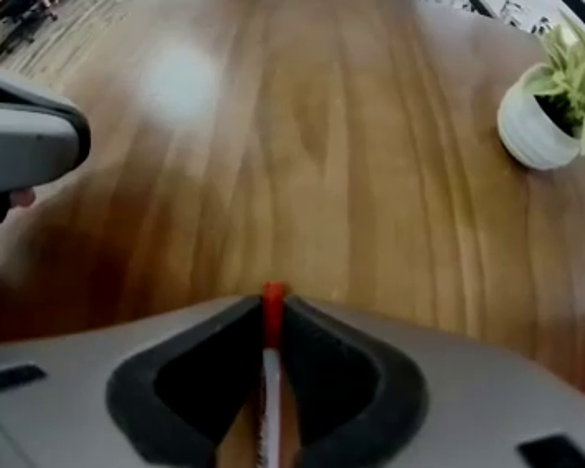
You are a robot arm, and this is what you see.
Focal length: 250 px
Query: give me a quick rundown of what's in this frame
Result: A gripper with black fingers is holding a thin item with a red end and a pale body over a shiny brown wood-grain table. A small green plant in a white pot sits at the upper right. At the left edge there's a grey and black device with what looks like a fingertip beside it.
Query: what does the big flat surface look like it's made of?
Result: It looks like wood, or a wood-grain finish, with a glossy top.
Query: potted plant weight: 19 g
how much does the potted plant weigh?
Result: The potted plant weighs 19 g.
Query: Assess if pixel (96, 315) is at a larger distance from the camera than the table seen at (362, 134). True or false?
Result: False
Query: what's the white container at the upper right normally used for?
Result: holding a plant
